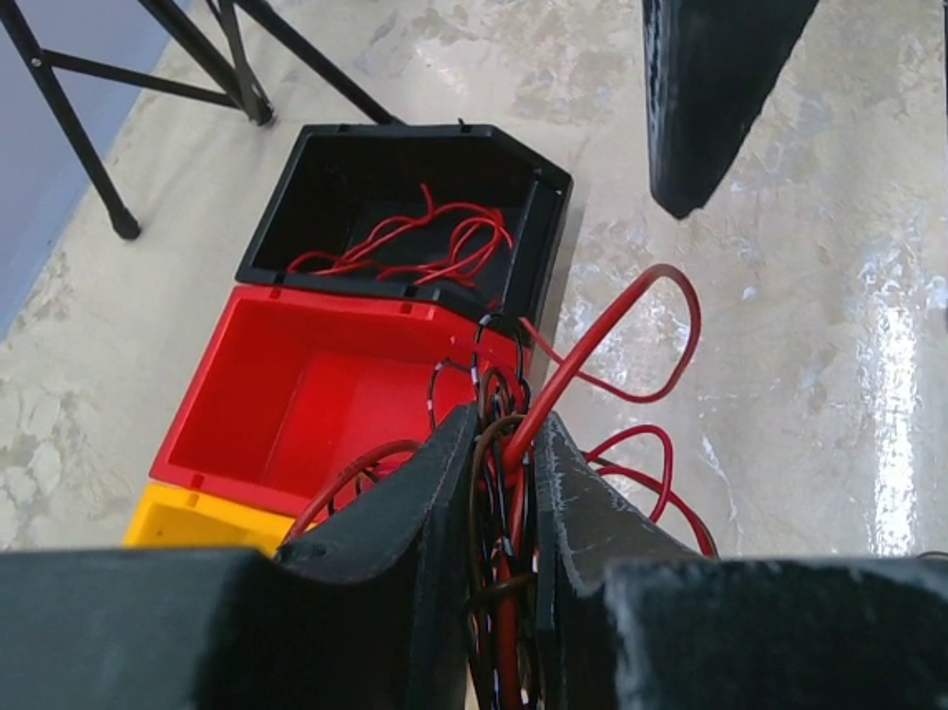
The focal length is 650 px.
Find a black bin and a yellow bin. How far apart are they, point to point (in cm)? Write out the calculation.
Black bin: pixel (352, 175), depth ≈ 46.1 cm
Yellow bin: pixel (175, 518), depth ≈ 35.2 cm
Gap across the image ≈ 22.2 cm
Depth gap = 46.1 − 35.2 = 10.9 cm
Straight-line distance = √(gap across the image² + depth gap²) = √(22.2² + 10.9²) = 24.7 cm
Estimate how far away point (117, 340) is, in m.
0.505
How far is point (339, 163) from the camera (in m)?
0.450
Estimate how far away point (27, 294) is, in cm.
55.7
